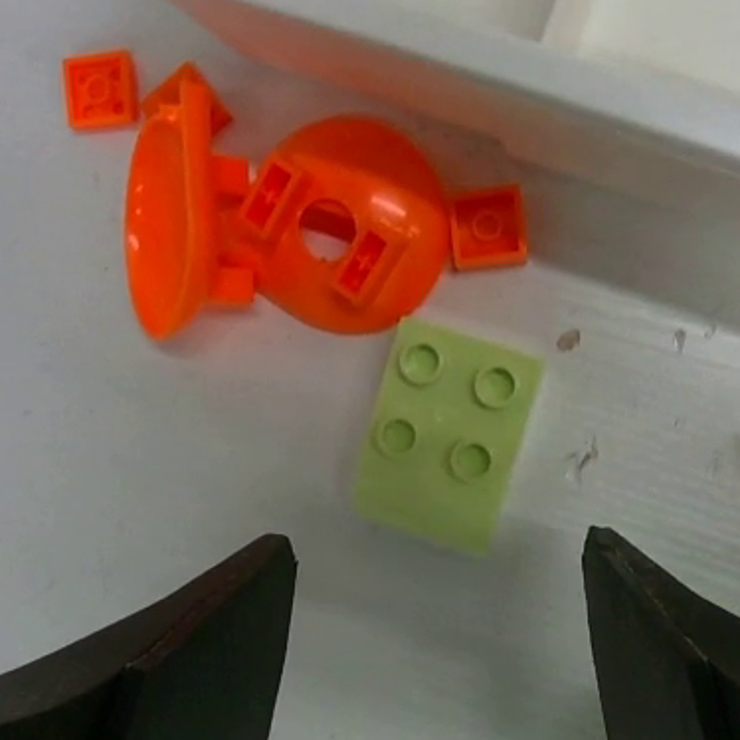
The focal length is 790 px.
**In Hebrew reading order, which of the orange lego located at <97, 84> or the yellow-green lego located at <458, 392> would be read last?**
The orange lego.

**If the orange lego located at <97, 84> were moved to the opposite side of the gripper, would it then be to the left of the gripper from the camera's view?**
No.

